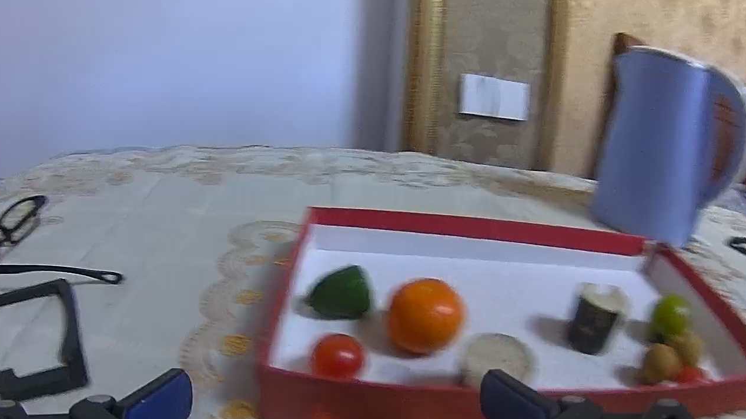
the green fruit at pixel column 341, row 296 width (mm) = 36
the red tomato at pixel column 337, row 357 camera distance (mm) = 196
